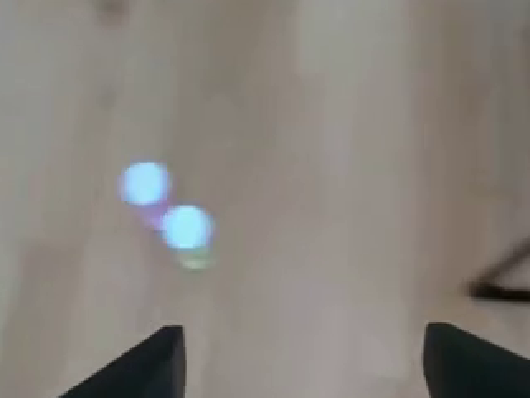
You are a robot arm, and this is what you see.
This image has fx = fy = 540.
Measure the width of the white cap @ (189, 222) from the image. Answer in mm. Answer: Approximately 29 mm.
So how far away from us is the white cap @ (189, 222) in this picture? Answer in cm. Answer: The camera is 32.6 cm from the white cap @ (189, 222).
